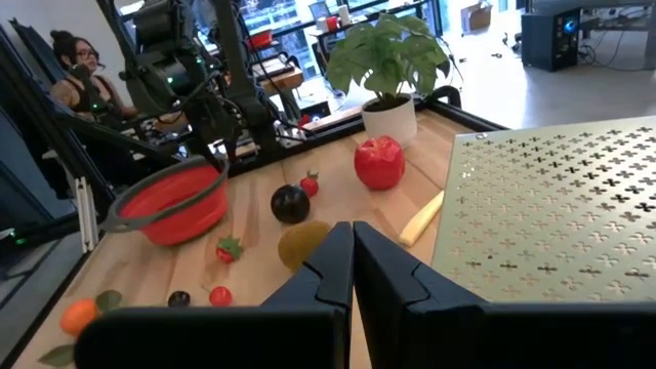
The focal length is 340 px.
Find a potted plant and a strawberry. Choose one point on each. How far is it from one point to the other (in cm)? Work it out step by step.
Potted plant: pixel (387, 55), depth ≈ 48.0 cm
Strawberry: pixel (229, 249), depth ≈ 44.7 cm
Gap in the image plane ≈ 34.9 cm
Depth gap = 48.0 - 44.7 = 3.3 cm
Total distance = √(gap in the image plane² + depth gap²) = √(34.9² + 3.3²) = 35.1 cm
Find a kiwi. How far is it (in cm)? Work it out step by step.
Pixel: (303, 236)
Opposite edges: (282, 261), (317, 221)
Apparent size = √((317 - 282)² + (261 - 221)²) = 53 px
Physical size ≈ 6.2 cm
Distance from the camera = focal length × physical size / apparent size = 340 × 6.2 / 53 = 39.8 cm
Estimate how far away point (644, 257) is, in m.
0.141
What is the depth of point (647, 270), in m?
0.136
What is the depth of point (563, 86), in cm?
274.3
